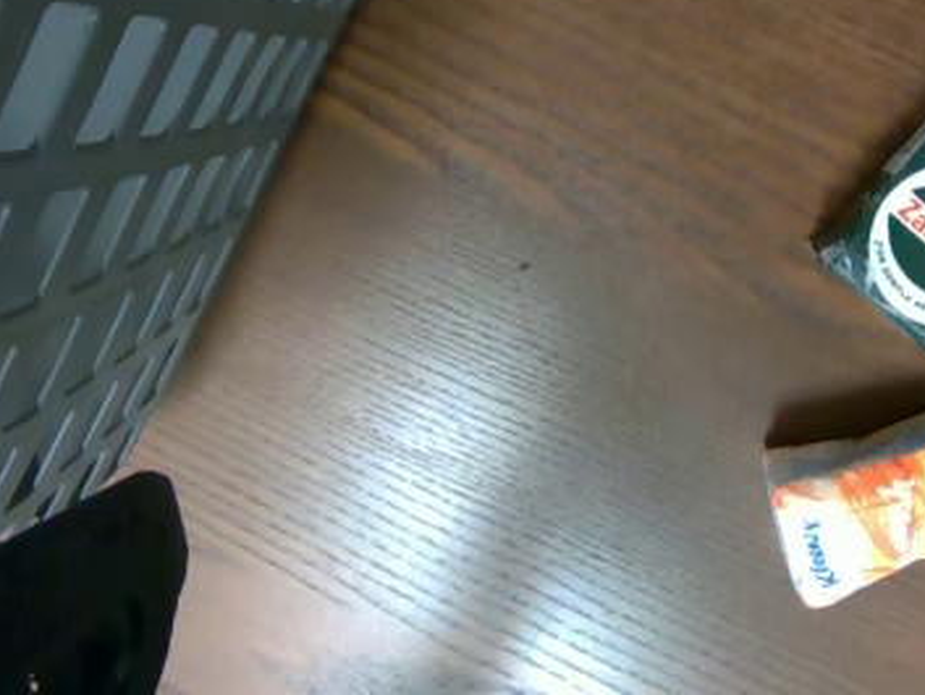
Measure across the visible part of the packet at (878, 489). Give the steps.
Actual span: about 4.5 cm
Edges: (867, 440), (898, 570)
Apparent span = sqrt((898 - 867)^2 + (570 - 440)^2) = 134 px
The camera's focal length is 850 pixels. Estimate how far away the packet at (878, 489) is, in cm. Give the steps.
Depth = focal length * actual span / apparent span = 850 * 4.5 / 134 = 28.5 cm
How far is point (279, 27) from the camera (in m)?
0.234
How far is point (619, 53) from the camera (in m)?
0.314
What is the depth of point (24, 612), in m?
0.074
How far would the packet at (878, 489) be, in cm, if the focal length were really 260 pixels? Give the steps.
Depth = focal length * actual span / apparent span = 260 * 4.5 / 134 = 8.7 cm
